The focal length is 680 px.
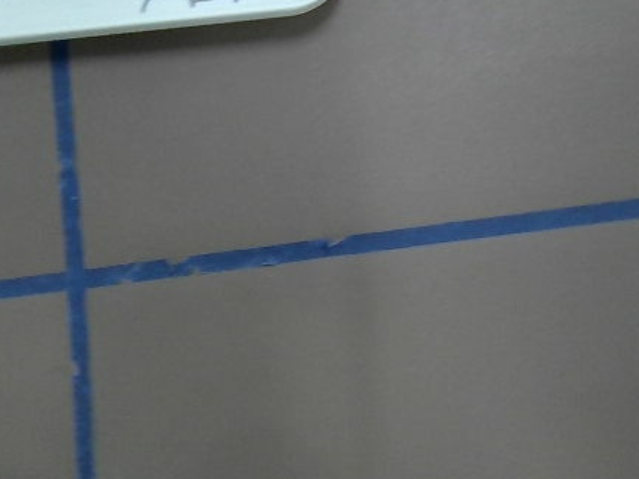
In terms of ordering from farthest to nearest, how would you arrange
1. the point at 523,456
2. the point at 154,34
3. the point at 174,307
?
the point at 154,34 > the point at 174,307 > the point at 523,456

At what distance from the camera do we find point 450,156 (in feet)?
1.13

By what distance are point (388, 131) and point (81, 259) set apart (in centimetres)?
17.0

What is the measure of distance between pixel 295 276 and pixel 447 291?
7.5cm

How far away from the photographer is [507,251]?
0.34 m

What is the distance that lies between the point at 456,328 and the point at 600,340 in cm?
6.9

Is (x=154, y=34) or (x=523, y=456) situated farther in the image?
(x=154, y=34)

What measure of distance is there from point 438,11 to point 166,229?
0.18 m

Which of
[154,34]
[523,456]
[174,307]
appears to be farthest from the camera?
[154,34]

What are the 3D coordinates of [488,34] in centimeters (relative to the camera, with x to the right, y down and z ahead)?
(8.7, -10.6, 35.2)

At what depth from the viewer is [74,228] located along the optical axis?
351 mm

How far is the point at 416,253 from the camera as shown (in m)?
0.34

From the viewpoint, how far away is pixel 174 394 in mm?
336

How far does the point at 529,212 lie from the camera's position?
0.34 m

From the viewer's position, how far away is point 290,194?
1.137 ft

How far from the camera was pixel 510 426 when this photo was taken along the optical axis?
32.3 centimetres

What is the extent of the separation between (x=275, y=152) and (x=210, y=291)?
0.258ft

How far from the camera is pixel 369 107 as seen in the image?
13.80 inches

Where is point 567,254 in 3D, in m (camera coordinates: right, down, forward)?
(0.122, 0.008, 0.333)

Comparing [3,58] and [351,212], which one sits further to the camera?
[3,58]

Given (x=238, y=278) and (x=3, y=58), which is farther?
(x=3, y=58)

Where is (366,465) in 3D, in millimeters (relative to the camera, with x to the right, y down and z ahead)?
(23, 108, 325)

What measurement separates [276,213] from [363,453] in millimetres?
125
